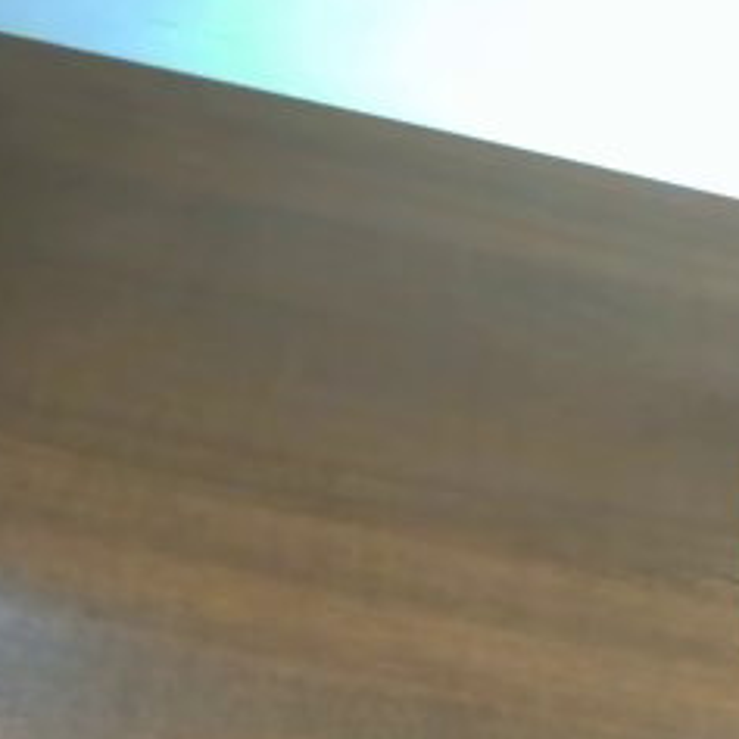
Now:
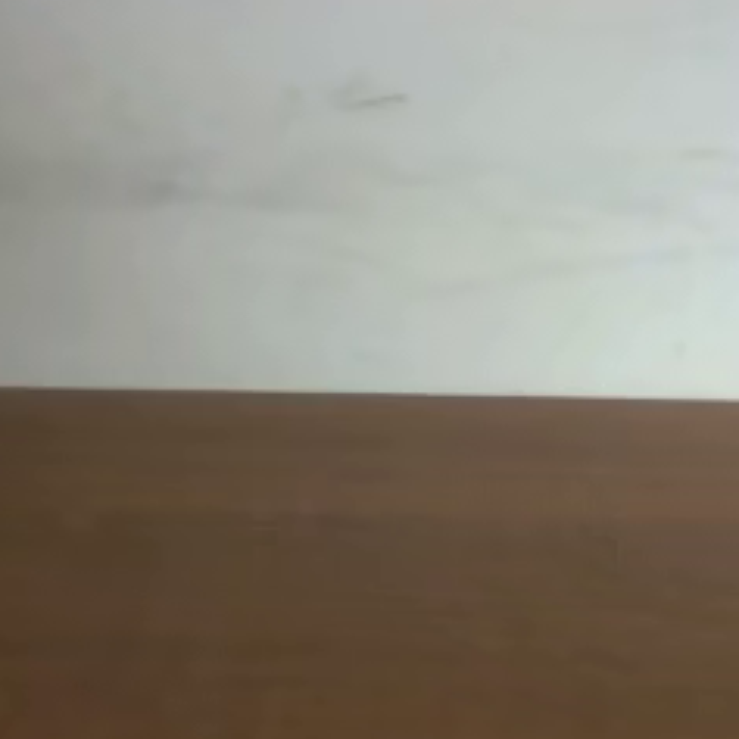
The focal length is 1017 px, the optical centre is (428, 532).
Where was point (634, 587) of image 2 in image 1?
[523, 310]
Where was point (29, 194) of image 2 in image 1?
out of view
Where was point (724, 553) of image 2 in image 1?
[588, 296]
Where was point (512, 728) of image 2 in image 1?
[428, 384]
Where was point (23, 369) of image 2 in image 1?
[112, 42]
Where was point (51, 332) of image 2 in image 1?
[138, 17]
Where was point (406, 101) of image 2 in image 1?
out of view
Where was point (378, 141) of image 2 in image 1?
out of view
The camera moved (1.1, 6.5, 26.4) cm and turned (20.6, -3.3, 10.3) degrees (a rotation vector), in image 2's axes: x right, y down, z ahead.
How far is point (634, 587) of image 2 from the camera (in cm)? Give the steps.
Same point in image 1: (523, 310)
Lens distortion: small
Without the rotation = (523, 310) rotated by (-20.6, 3.3, -10.3) degrees = (573, 659)
Disparity in y = 659 - 587 = 72 px
Pixels from centre = 659 - 532 = 127 px
Depth = (focal length × move down - pixels from centre × move ahead) / disparity = (1017 × 6.5 - 127 × 26.4) / 72 = (6610.5 - 3352.8) / 72 = 3257.7 / 72 = 45.2 cm
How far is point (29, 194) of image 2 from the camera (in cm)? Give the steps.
Same point in image 1: out of view, so can't triangulate
Estimated depth ≈ 57.1 cm
